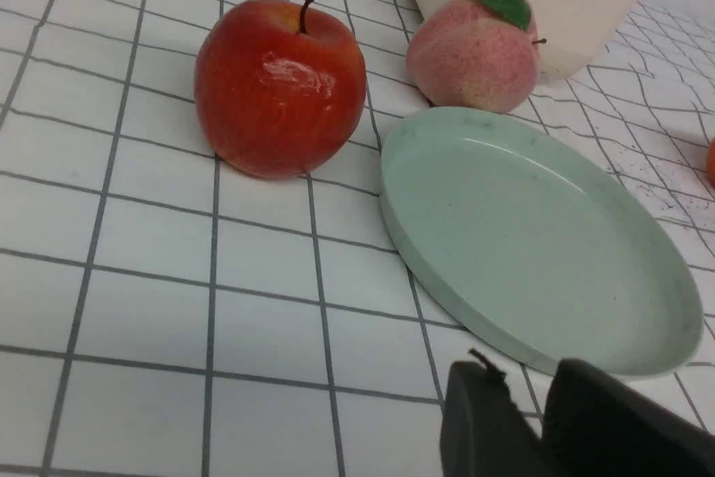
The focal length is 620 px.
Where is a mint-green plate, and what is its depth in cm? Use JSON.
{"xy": [524, 221], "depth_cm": 34.8}
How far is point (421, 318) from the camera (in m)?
0.27
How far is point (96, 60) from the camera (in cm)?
31.2
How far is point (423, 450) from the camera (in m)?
0.23
